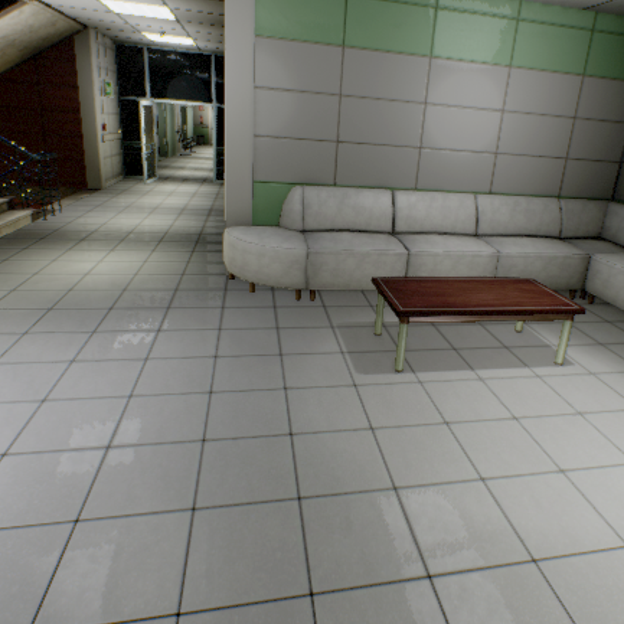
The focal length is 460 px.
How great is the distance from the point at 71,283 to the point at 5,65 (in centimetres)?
686

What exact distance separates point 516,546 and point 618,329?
337 cm

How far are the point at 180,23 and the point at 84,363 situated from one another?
7.19m

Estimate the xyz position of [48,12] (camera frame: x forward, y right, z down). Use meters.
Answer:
(7.69, -4.36, -5.02)

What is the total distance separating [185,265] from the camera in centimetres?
580

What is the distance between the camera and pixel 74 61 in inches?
377

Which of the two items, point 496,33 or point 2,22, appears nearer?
point 496,33

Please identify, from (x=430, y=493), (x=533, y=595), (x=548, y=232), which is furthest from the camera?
(x=548, y=232)

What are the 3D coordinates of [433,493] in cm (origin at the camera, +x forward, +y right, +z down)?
(246, 64, 93)

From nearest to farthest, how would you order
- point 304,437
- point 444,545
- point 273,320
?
point 444,545 → point 304,437 → point 273,320

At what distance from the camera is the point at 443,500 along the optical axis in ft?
7.92

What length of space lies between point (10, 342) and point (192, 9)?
18.6 ft

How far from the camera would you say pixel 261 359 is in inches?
146

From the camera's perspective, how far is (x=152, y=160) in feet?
39.4

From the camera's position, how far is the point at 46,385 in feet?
10.9

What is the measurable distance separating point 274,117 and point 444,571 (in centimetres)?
442

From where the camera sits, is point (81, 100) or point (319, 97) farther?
point (81, 100)

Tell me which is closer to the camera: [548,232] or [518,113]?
[518,113]

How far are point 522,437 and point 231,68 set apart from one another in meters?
4.33

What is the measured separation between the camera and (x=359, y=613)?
190cm

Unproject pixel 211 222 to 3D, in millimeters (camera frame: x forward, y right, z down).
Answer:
(8097, -1714, -1588)

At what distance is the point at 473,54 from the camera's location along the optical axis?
485 cm

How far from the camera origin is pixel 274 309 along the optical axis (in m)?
4.65
